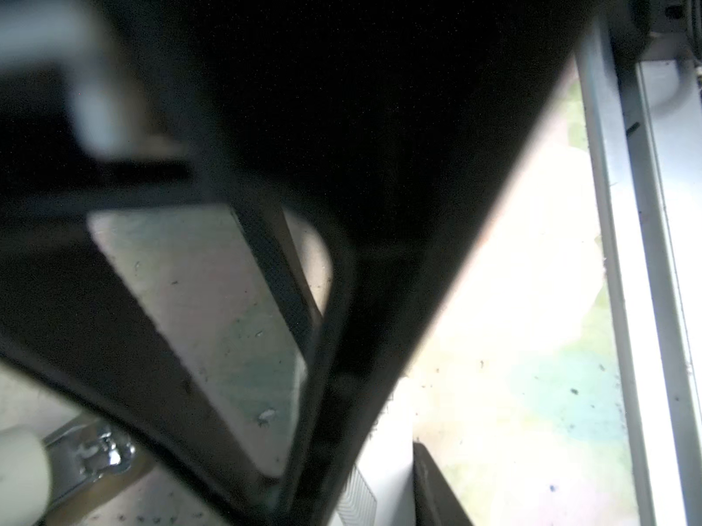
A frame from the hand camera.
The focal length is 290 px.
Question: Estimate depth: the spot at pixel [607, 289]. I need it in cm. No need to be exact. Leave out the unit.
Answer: 10

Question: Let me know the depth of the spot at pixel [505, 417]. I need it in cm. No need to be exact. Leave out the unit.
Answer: 9

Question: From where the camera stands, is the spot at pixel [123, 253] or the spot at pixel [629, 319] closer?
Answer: spot at pixel [629, 319]

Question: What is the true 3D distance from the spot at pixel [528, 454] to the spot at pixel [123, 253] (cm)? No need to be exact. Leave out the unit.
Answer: 16

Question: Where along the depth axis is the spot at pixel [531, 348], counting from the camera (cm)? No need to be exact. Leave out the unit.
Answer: 10

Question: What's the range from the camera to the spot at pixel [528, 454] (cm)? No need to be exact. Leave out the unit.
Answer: 9

